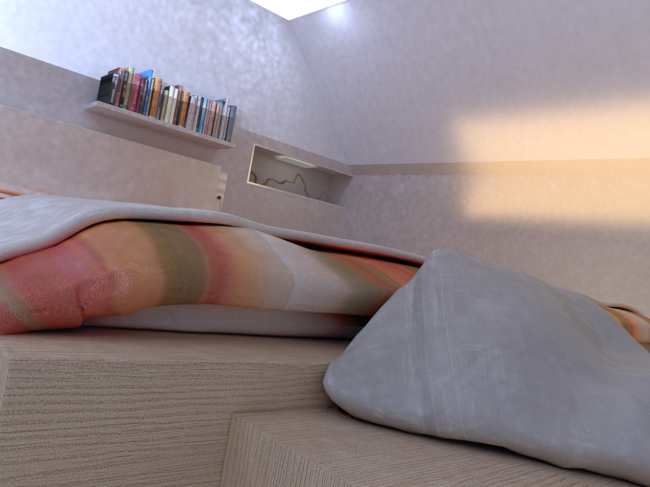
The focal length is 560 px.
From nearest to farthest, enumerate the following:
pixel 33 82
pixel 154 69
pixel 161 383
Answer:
pixel 161 383, pixel 33 82, pixel 154 69

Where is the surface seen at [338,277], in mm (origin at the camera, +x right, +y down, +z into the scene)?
(19, 47, 773)

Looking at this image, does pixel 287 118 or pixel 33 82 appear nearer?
pixel 33 82

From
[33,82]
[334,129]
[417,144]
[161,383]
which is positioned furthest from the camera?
[334,129]

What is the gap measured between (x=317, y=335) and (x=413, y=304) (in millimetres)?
164

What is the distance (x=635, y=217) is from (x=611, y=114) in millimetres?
573

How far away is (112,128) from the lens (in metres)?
3.44

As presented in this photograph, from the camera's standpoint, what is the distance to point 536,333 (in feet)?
2.20

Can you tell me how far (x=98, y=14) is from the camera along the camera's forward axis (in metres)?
3.33

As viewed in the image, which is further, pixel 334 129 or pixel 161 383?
pixel 334 129

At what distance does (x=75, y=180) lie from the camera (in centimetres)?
323

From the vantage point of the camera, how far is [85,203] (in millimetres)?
779

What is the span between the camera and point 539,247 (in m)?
3.43

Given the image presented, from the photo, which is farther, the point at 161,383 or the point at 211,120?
the point at 211,120

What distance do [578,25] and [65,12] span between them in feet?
9.17

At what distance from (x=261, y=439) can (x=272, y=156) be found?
4121 millimetres

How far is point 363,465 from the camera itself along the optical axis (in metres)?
0.49

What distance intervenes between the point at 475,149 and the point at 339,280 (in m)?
3.19

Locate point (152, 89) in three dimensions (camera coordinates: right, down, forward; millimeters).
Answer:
(-1039, -928, 3380)

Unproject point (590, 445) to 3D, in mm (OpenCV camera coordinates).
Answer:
(264, 201, 560)

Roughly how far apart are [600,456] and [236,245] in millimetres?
462

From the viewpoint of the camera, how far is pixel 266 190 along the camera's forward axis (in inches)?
166

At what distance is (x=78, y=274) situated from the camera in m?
0.56
